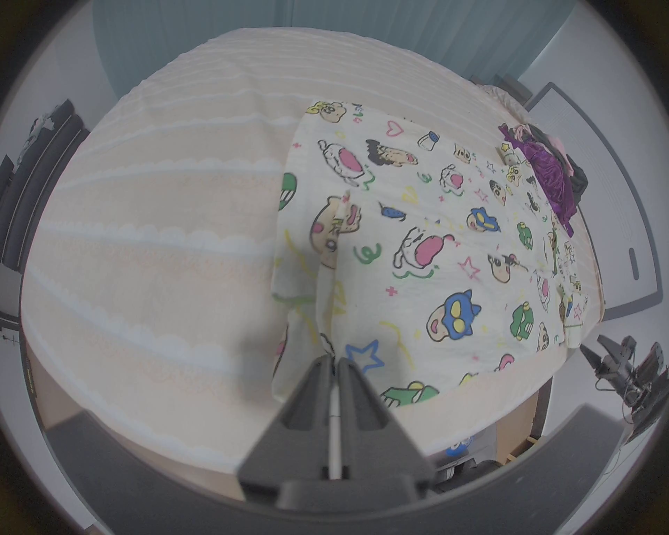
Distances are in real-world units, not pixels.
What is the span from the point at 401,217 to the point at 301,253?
0.085 m

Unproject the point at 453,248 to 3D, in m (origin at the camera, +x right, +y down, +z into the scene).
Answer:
(0.103, -0.016, 0.139)

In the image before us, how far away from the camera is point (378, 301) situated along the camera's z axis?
113 mm

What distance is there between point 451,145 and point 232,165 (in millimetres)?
302

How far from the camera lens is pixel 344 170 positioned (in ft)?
0.511

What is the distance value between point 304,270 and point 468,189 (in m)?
0.231

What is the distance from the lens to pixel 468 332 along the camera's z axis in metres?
0.117

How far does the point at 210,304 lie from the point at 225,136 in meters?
0.173

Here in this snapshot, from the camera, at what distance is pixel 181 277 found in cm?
10.3

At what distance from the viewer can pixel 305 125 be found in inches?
6.67

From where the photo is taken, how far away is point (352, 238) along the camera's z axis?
124mm

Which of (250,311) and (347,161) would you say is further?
(347,161)

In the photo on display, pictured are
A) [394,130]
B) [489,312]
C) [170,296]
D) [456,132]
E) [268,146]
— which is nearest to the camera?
[170,296]

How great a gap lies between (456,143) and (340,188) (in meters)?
0.256

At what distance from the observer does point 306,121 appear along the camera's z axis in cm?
17.2

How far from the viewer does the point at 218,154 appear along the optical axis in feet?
0.459

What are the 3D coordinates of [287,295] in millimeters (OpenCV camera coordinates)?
(-29, 17, 111)

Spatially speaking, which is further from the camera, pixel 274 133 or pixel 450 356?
pixel 274 133

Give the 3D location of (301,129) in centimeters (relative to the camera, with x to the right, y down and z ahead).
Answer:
(-3.5, -14.9, 16.6)

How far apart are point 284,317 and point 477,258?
6.80 inches

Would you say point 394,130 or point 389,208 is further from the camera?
point 394,130

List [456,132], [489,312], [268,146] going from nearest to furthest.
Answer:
[489,312] < [268,146] < [456,132]

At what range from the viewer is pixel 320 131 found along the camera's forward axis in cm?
17.0
